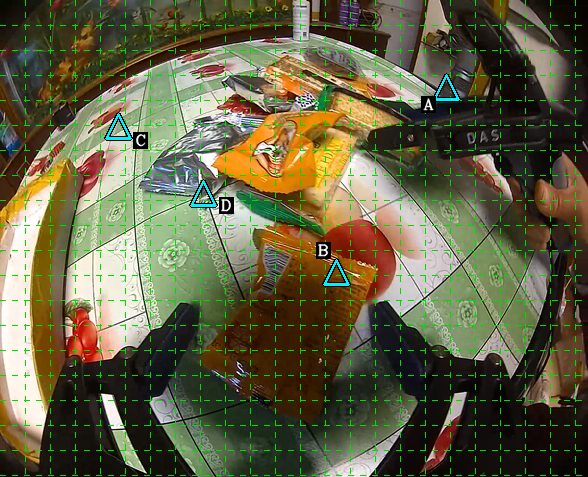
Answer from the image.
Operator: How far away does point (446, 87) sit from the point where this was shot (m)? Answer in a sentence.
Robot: Looking through the camera, point (446, 87) is about 0.218 m away.
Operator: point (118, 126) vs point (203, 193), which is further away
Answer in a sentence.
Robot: Of point (118, 126) and point (203, 193), the camera is farther from point (118, 126).
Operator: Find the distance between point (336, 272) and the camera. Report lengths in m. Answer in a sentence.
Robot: Along the camera's viewing axis, point (336, 272) is 0.114 m out.
